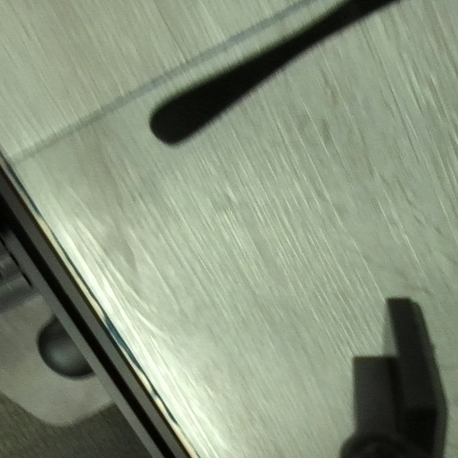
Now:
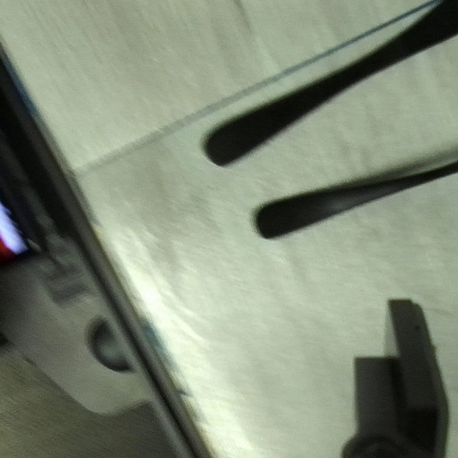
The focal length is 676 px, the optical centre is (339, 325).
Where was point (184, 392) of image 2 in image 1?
[155, 393]
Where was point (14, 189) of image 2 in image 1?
out of view
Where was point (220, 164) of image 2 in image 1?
[170, 143]
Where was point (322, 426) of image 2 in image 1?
[302, 417]
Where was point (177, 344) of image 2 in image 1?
[137, 341]
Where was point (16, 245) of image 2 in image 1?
out of view
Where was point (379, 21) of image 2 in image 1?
out of view
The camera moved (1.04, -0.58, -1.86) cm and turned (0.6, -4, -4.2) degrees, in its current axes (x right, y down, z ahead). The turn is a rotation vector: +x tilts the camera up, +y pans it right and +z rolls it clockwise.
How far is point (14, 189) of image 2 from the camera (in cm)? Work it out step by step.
In image 1: out of view, so can't triangulate
Depth by eye ~ 37.6 cm
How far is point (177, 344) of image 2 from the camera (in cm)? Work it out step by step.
In image 1: (137, 341)
Lens distortion: small
Corrected for the turn = (137, 341) rotated by (-0.6, 4, 4.2) degrees = (186, 335)
Parallax in x = 186 - 177 = 9 px, too small to triangulate
Depth by eye ~ 41.5 cm
